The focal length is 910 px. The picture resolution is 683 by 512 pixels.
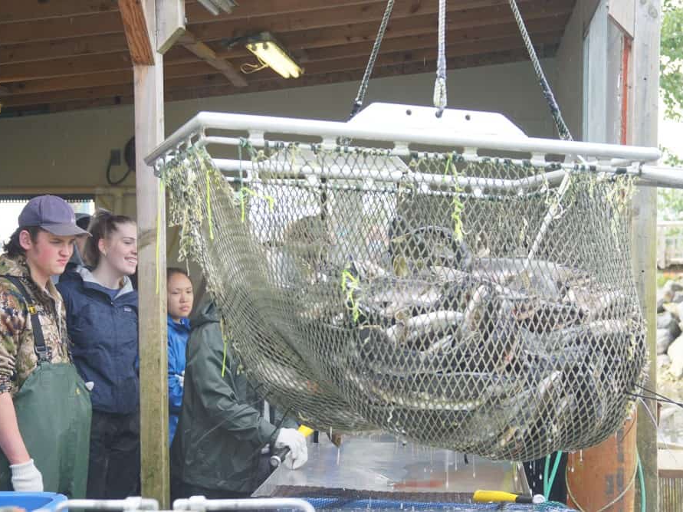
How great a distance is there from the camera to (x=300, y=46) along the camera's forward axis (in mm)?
7260

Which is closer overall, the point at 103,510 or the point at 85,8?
the point at 103,510

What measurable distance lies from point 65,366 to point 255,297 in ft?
4.23

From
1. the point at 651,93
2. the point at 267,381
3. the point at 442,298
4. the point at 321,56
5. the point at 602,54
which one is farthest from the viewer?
the point at 321,56

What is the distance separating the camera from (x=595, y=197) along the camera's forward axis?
227 centimetres

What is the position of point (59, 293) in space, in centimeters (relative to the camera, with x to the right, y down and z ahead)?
(-110, 15, 354)

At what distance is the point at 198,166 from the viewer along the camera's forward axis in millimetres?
2199

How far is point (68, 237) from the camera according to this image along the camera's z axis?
11.2 ft

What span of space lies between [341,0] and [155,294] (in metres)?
3.46

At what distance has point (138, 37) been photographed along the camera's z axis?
3420mm

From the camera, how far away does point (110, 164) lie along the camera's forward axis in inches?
345

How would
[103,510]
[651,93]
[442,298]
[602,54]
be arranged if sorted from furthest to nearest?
[602,54]
[651,93]
[103,510]
[442,298]

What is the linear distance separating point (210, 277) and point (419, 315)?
64cm

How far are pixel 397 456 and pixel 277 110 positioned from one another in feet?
17.5

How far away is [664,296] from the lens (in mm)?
16151

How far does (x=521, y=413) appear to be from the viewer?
2175 mm

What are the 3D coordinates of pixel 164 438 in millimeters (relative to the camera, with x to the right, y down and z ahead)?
(-684, 707, 3505)

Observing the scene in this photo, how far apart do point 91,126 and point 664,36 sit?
8987mm

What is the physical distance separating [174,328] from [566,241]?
2.46 metres

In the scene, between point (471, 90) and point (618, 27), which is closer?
point (618, 27)

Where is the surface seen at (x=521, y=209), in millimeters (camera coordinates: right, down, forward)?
(447, -115, 2257)

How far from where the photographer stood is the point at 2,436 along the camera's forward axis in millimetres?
3039

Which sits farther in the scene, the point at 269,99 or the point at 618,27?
the point at 269,99
